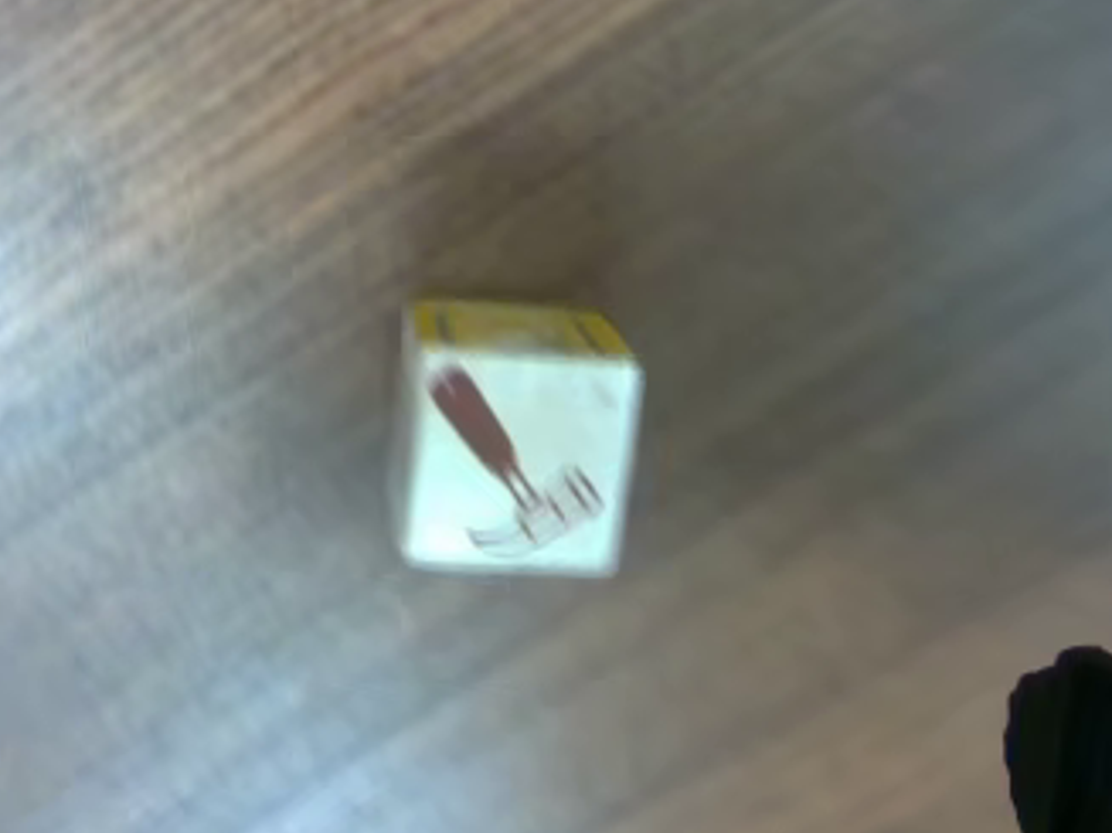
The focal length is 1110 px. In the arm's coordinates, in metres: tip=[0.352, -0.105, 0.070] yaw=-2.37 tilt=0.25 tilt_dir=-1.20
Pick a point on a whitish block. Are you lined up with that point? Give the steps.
Whitish block: at (521, 375)
Going straight down, the gripper lands at: (465, 482)
Error right in the picture ≈ 0.007 m
Error up in the picture ≈ 0.014 m
Picture right, in the arm's axes = (cos(yaw), sin(yaw)) = (cos(-2.37), sin(-2.37)) = (-0.717, -0.697)
Picture up, in the arm's axes = (-sin(yaw), cos(yaw)) = (0.697, -0.717)
Move = error right * picture right + error up * picture up = 0.007 * (-0.717, -0.697) + 0.014 * (0.697, -0.717) = (0.005, -0.015) m
Goal = tip + move = (0.352, -0.105) + (0.005, -0.015) = (0.357, -0.120) m
Distance to move = sqrt(0.005^2 + (-0.015)^2) = 0.016 m
Lined up (within 0.02 m)? 0.016 < 0.02, so yes
